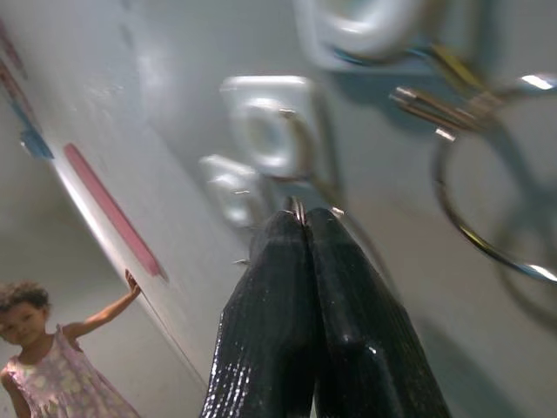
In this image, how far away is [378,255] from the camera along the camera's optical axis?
0.396ft

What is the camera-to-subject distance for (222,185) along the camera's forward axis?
0.173 meters

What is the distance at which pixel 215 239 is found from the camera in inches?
9.99

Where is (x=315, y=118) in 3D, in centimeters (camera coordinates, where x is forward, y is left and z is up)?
(10.8, -1.1, 2.7)

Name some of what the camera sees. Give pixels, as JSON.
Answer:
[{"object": "person", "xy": [36, 366]}]

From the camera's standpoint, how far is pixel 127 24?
191 millimetres

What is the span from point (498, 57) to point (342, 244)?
4.5 centimetres

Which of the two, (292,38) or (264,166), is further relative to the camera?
(264,166)

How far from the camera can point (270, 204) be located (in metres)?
0.160

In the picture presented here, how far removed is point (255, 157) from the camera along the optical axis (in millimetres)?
137

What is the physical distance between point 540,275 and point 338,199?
59 millimetres

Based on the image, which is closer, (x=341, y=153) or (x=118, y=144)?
(x=341, y=153)

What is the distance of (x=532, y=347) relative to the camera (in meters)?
0.092

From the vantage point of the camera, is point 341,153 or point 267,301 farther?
point 341,153

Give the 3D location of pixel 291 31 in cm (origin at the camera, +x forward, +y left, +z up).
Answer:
(9.6, -0.3, 4.8)

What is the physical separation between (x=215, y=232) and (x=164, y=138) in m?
0.071

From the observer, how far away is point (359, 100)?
3.60 inches

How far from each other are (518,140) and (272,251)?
5.4 cm
